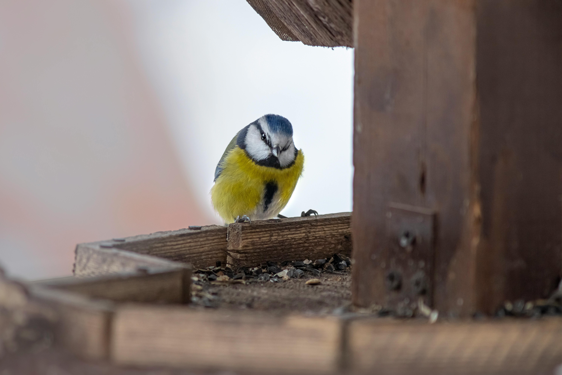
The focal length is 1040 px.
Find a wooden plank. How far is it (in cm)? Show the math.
Pixel: (130, 286)
Opposite edges: (33, 283), (190, 288)
Size in pixels = √((190 - 33)² + (288 - 283)²) = 157 px
Actual size ≈ 8.7 cm
Distance from the camera = focal length × actual size / size in pixels = 1040 × 8.7 / 157 = 57.6 cm
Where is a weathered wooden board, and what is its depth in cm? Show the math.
Pixel: (155, 247)
Opposite edges: (75, 261), (226, 242)
Size in pixels = √((226 - 75)² + (261 - 242)²) = 152 px
Actual size ≈ 10.4 cm
Distance from the camera = focal length × actual size / size in pixels = 1040 × 10.4 / 152 = 71.2 cm
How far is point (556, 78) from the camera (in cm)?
57.7
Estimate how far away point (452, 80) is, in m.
0.563
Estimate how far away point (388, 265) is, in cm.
60.1
